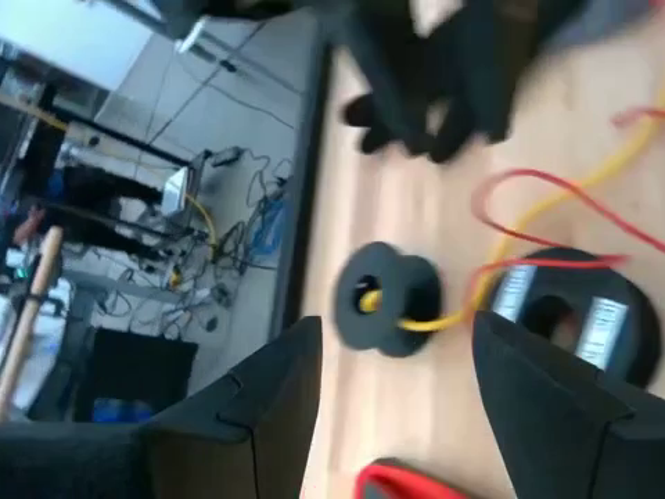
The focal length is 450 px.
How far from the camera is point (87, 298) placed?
228.3cm

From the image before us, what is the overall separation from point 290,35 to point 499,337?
9.355 ft

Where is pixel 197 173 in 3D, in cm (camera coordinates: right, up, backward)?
(-81.7, 46.0, -280.1)

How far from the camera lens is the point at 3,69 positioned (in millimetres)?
2135

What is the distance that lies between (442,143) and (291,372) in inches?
9.92

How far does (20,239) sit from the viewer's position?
2.281 meters

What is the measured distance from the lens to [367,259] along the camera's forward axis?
0.283 meters

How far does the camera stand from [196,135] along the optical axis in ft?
11.303

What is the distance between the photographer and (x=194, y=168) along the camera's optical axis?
110.57 inches

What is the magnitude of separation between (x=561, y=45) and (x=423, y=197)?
0.404 ft

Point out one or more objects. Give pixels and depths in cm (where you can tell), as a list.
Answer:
- plain black reel [388,300]: 25.8 cm
- yellow cord [610,158]

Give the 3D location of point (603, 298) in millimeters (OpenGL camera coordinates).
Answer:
(105, -19, -165)

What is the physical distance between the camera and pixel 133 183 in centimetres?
300.9

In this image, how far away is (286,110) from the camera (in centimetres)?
237.2

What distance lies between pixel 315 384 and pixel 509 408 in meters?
0.038

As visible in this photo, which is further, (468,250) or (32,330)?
(32,330)

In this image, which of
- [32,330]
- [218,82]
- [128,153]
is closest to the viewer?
[32,330]

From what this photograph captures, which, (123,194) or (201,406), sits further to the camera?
(123,194)
